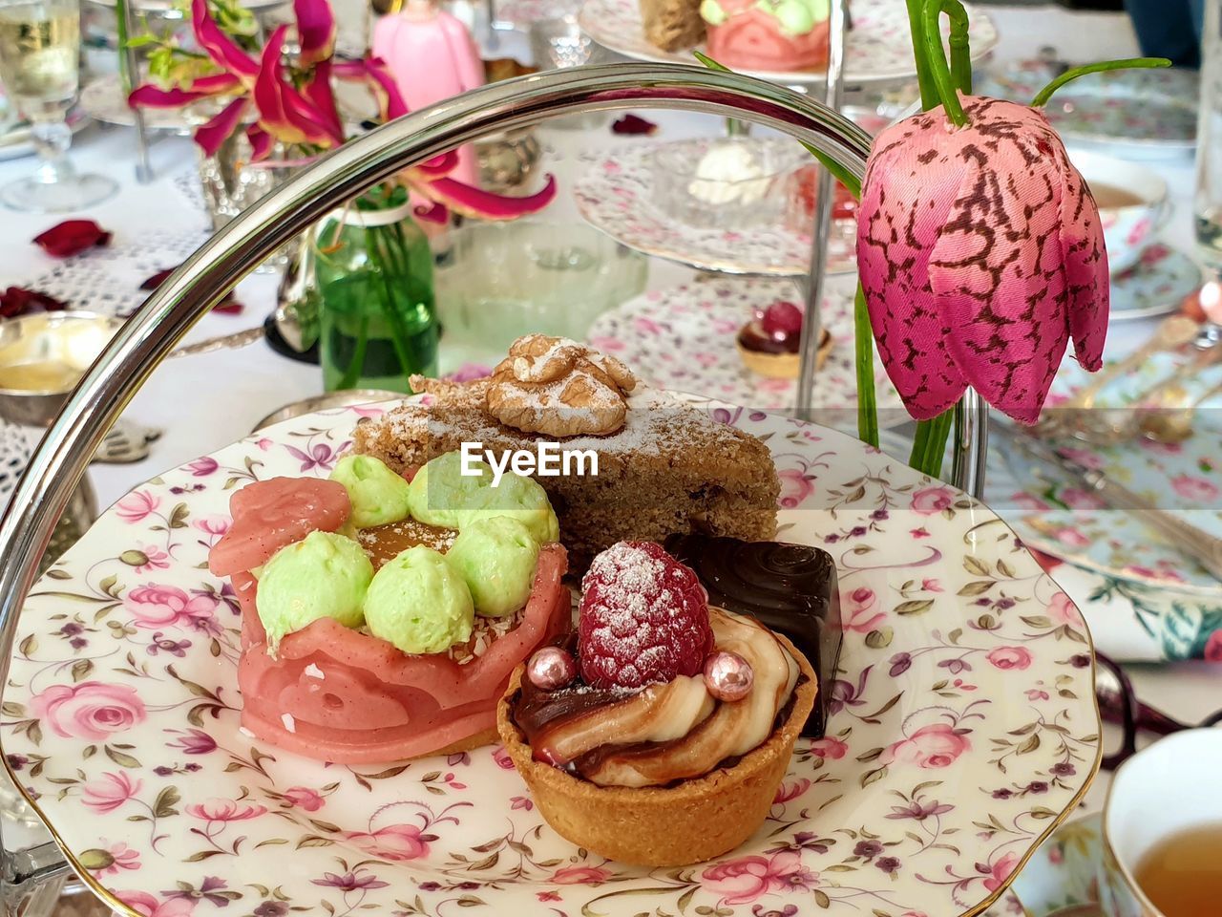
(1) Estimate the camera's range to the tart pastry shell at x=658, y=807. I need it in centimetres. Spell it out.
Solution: twenty-six centimetres
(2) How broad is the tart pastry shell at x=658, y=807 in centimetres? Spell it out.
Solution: four centimetres
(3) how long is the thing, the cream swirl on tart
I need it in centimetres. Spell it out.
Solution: four centimetres
